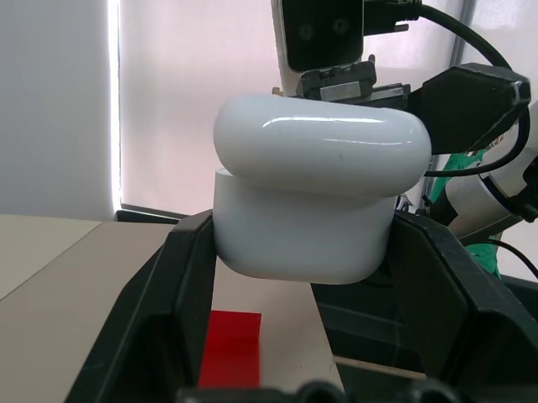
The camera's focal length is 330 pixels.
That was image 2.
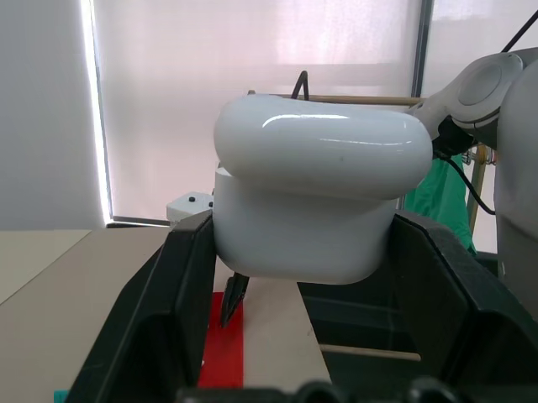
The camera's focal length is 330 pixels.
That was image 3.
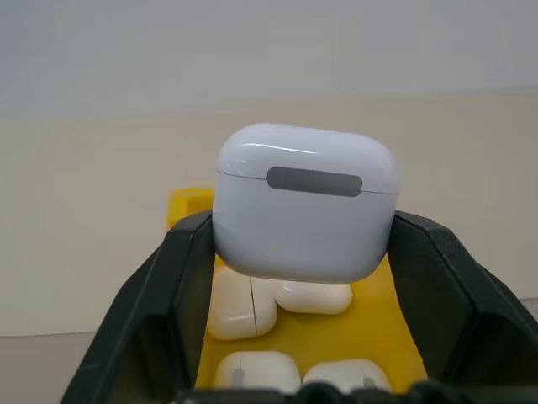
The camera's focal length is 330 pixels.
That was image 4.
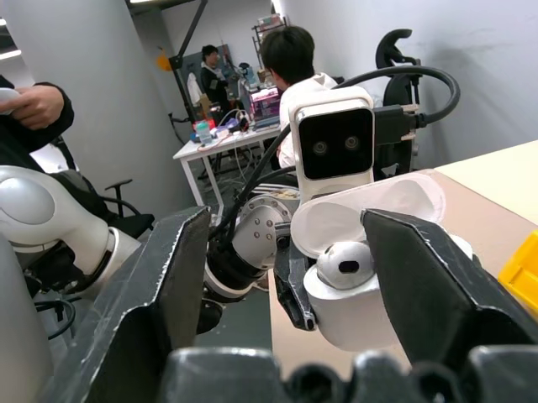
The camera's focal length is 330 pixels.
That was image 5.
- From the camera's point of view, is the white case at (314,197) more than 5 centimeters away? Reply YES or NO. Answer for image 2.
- YES
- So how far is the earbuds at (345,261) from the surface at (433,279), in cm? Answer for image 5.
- About 4.3 centimeters
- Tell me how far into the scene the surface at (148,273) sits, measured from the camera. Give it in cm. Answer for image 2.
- About 6.8 centimeters
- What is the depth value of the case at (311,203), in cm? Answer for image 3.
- About 8.5 centimeters
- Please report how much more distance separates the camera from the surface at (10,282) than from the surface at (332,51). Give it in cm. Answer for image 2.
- About 26.3 centimeters
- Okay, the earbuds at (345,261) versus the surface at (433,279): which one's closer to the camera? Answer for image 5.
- The surface at (433,279)
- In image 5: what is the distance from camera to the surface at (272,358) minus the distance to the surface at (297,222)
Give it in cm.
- About -7.8 centimeters
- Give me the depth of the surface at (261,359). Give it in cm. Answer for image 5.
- About 5.0 centimeters
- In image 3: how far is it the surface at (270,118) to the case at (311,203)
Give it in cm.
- About 2.4 centimeters
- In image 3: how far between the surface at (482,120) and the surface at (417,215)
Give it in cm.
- About 28.6 centimeters
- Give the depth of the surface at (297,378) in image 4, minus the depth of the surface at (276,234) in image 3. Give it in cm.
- 7.3 centimeters
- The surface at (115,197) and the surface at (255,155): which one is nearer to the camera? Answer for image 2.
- The surface at (255,155)
